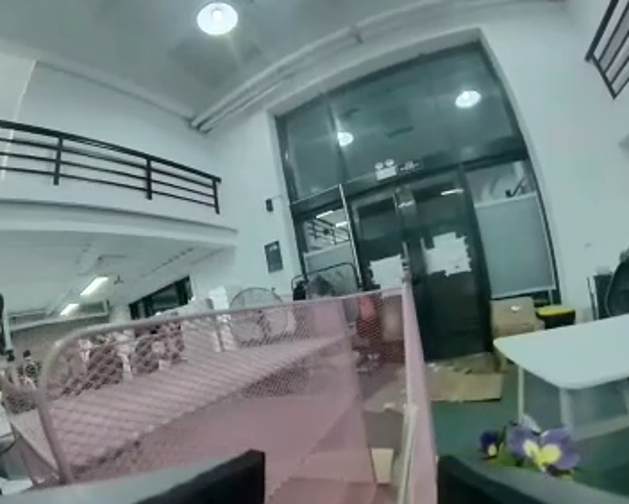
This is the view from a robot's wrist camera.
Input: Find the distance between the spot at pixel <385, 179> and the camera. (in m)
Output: 3.71 m.
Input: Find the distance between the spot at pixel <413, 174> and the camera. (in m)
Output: 3.53 m.
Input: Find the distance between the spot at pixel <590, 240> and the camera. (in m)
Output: 2.25 m.
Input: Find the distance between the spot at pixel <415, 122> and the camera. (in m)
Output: 3.69 m.
